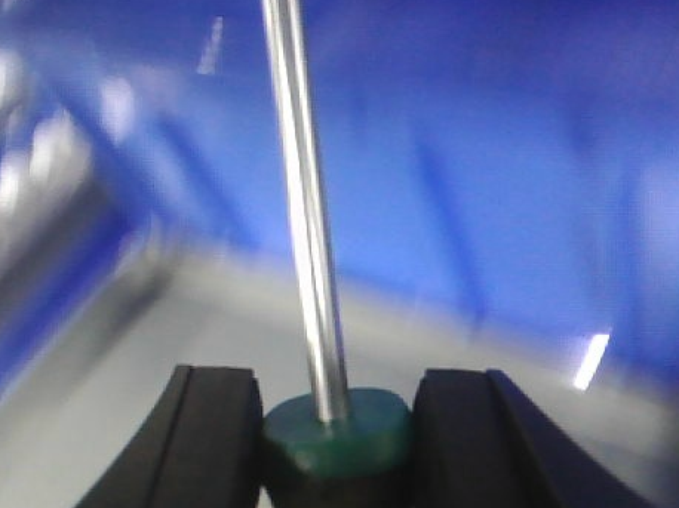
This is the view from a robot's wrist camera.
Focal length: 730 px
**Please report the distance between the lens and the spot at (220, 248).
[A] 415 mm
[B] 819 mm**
A

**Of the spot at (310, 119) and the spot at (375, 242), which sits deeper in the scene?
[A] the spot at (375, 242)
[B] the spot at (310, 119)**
A

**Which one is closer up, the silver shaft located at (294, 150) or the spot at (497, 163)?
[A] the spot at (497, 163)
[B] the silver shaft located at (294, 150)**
B

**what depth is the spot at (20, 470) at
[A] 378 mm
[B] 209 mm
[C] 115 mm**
A

